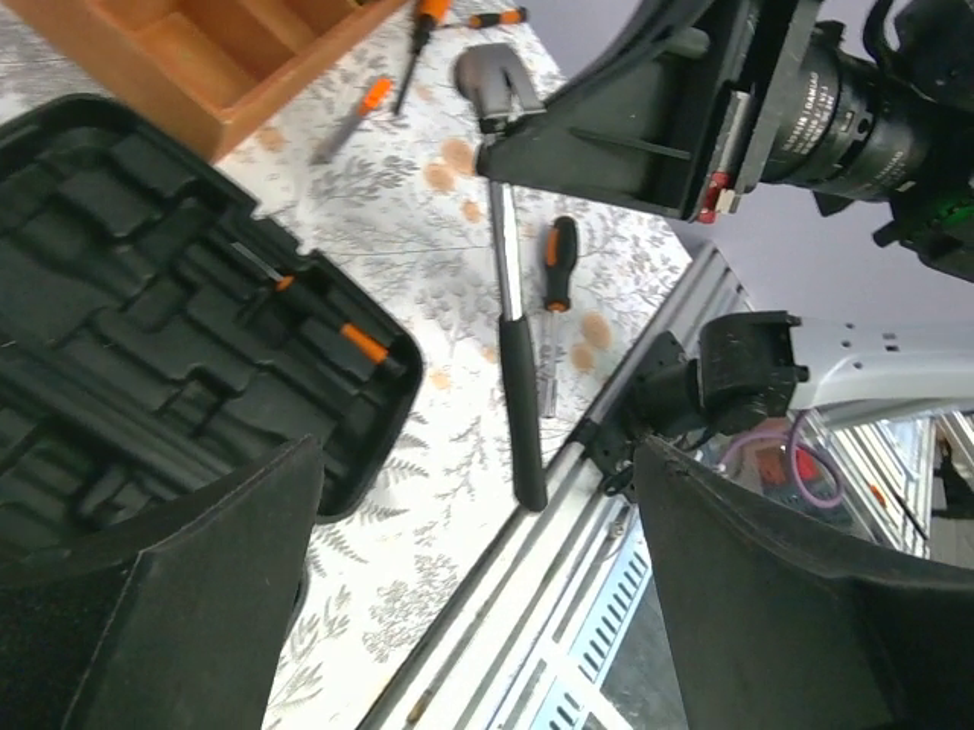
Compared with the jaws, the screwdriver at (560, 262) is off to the right.
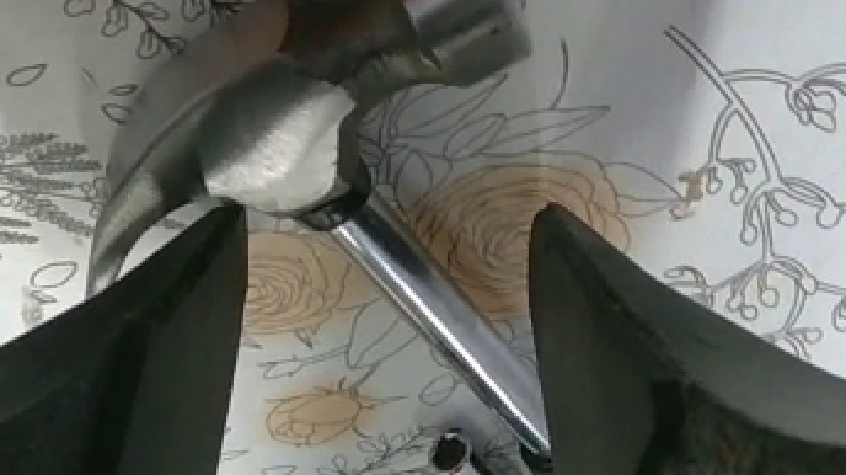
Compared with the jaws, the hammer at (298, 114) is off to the left.
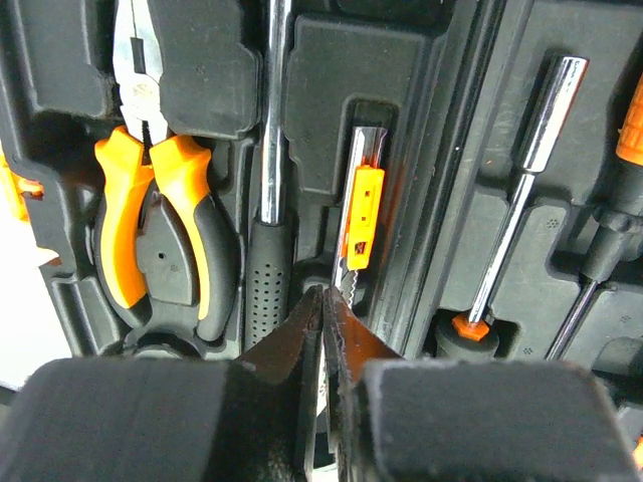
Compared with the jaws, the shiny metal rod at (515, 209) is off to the right.
